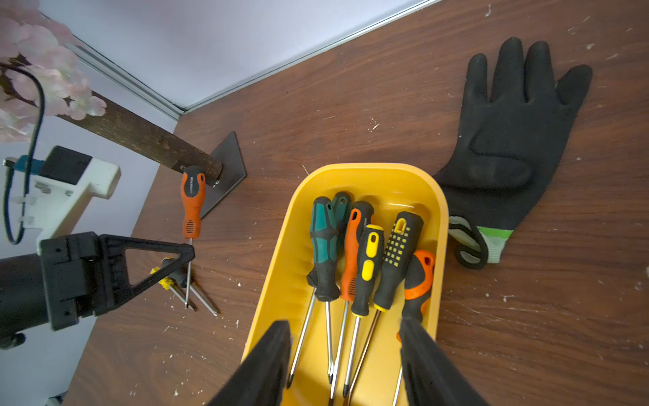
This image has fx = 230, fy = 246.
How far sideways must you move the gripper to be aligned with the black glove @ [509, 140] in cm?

16.3 to the right

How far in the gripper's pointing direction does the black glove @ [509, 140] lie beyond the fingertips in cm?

16.2

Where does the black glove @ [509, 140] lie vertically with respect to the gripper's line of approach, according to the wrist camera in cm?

4.1 up

